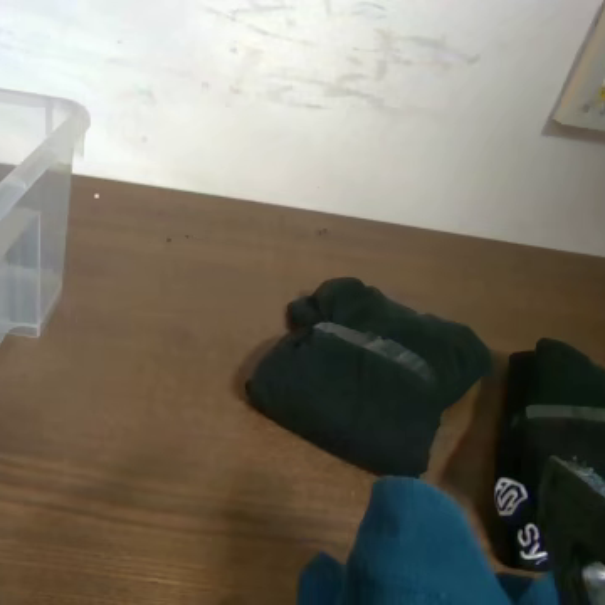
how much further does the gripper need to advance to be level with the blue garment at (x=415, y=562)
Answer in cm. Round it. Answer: About 4 centimeters
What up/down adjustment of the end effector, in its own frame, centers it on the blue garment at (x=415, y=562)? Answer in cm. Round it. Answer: Down: 6 centimeters
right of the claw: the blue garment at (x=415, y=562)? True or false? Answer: True
